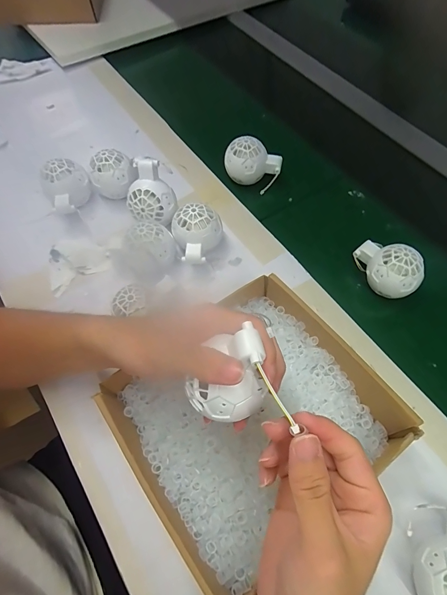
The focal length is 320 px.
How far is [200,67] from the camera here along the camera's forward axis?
84.8 cm

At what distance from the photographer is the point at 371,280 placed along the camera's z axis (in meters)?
0.38

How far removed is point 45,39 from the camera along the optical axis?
0.77m

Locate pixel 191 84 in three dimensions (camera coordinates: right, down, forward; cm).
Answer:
(-7.0, -53.0, 87.9)

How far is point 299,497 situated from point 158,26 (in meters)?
0.88

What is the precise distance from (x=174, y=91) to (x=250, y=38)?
0.710 ft

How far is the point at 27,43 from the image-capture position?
0.79 metres

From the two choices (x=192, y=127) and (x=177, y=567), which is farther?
(x=192, y=127)

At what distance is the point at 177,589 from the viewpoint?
0.836ft

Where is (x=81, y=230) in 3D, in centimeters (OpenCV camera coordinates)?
(-19.1, -8.6, 47.0)

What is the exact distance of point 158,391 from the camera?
0.30 meters

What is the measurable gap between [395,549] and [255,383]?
218mm

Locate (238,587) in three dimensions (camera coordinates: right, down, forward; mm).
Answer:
(13, 222, 220)

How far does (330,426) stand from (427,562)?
0.17 metres

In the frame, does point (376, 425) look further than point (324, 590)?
Yes

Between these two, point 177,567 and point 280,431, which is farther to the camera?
point 177,567

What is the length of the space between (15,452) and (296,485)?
0.49 metres

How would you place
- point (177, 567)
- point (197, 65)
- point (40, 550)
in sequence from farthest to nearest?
point (197, 65) > point (40, 550) > point (177, 567)

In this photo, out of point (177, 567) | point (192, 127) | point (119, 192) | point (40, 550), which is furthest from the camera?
point (192, 127)

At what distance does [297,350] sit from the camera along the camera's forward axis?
31.6cm

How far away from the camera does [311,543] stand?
14.9 centimetres

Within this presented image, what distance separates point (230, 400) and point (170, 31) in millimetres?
826

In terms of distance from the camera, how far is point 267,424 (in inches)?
7.38
